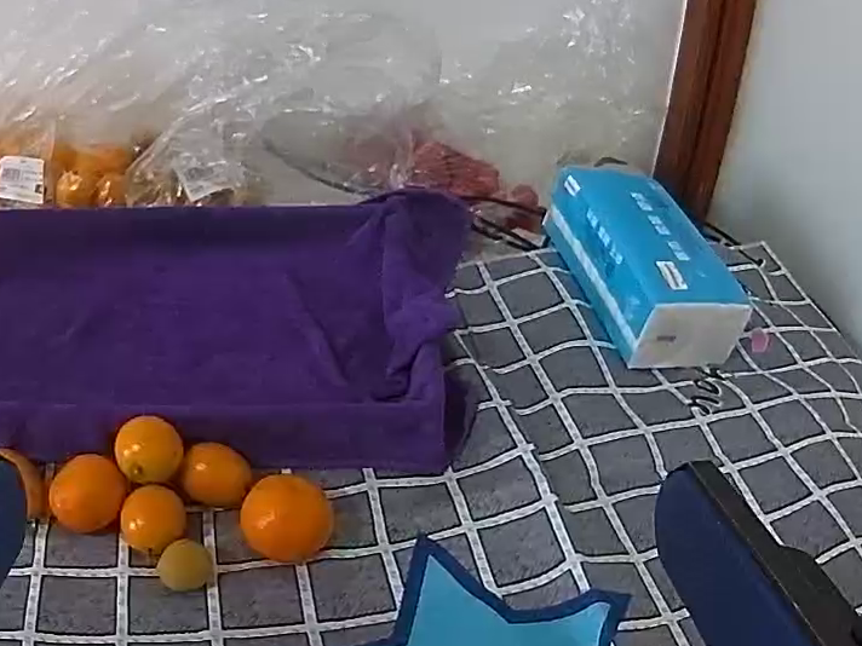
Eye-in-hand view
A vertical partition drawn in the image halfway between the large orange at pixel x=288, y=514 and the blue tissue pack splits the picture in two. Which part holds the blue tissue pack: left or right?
right
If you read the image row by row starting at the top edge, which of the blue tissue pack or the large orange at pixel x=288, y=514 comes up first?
the blue tissue pack
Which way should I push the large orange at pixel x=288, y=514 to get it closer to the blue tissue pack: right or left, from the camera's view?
right
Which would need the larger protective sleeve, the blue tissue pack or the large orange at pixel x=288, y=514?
the blue tissue pack
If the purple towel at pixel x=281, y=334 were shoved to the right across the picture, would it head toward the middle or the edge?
the middle
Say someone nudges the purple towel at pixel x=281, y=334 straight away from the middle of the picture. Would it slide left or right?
left
